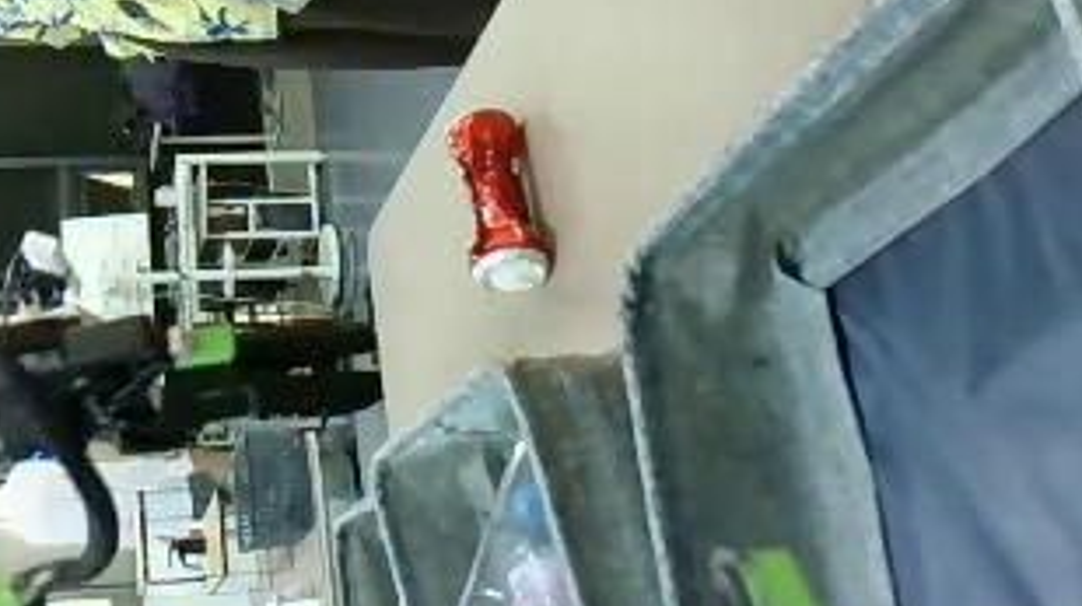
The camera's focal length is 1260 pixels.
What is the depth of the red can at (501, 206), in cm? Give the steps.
Real span ~ 12.8 cm
Edges: (484, 109), (516, 288)
Span in pixels = sqrt((516 - 484)**2 + (288 - 109)**2) = 182 px
Depth = focal length * real span / span in pixels = 1260 * 12.8 / 182 = 88.6 cm
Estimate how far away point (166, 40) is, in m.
1.829
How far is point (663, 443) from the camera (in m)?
0.505
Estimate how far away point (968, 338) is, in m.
0.420
